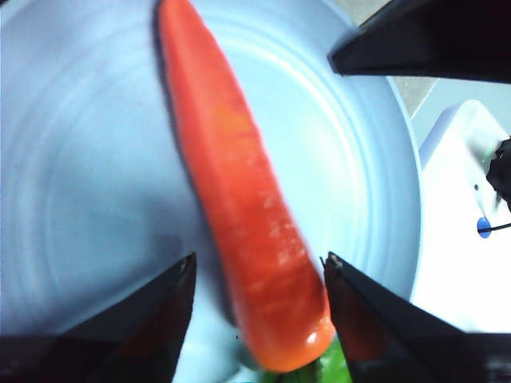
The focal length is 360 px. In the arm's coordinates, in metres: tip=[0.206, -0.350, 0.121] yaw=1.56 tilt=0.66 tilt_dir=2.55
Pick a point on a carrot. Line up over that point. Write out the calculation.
Carrot: at (277, 294)
Spot straight below the gripper: (253, 277)
Error right in the picture: about 0.008 m
Error up in the picture: about -0.006 m
Picture right, in the arm's axes = (cos(yaw), sin(yaw)) = (cos(1.56), sin(1.56)) = (0.011, 1.000)
Picture up, in the arm's axes = (-sin(yaw), cos(yaw)) = (-1.000, 0.011)
Move = error right * picture right + error up * picture up = 0.008 * (0.011, 1.000) + (-0.006) * (-1.000, 0.011) = (0.006, 0.008) m
Goal = tip + move = (0.206, -0.350) + (0.006, 0.008) = (0.212, -0.342) m
Distance to move = sqrt(0.006^2 + 0.008^2) = 0.010 m
Already lined up (within 0.02 m)? 0.010 < 0.02, so yes
